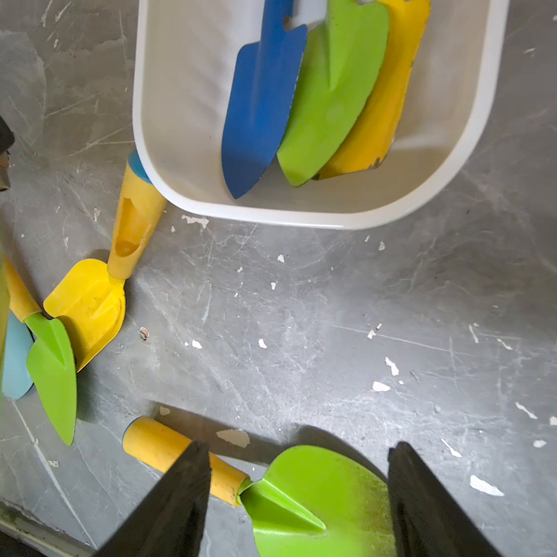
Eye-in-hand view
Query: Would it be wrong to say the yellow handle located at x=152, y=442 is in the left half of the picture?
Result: no
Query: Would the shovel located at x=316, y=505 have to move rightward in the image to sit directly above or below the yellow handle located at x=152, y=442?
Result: no
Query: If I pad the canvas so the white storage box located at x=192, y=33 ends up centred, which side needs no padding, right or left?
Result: right
